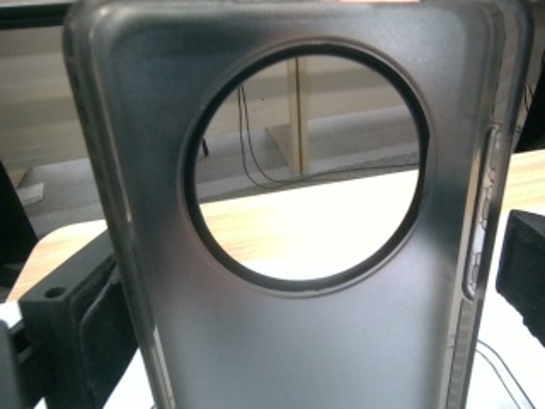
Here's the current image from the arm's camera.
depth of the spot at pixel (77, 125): 123.0 cm
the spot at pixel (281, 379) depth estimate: 8.5 cm
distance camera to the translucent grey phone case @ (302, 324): 7.9 cm
